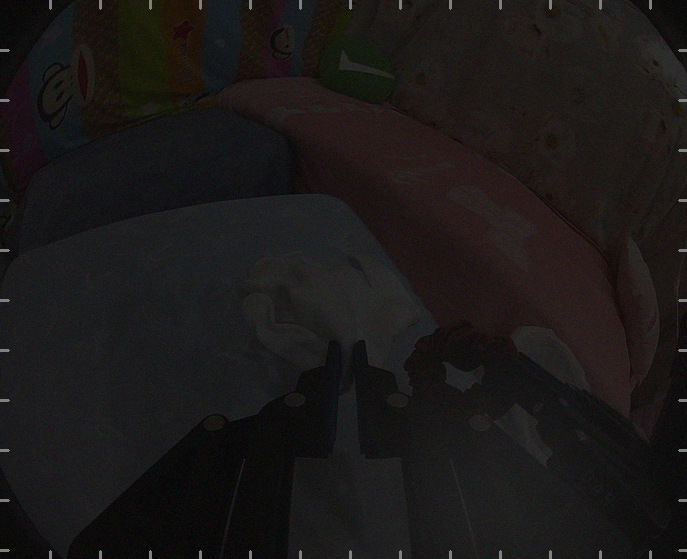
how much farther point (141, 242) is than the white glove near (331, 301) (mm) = 131
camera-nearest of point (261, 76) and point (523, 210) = point (523, 210)
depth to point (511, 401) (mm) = 107
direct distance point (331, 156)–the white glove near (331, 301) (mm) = 479
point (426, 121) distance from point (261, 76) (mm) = 696
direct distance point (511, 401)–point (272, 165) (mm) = 661
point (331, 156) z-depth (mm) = 523
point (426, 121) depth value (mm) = 955
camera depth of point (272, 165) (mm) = 596
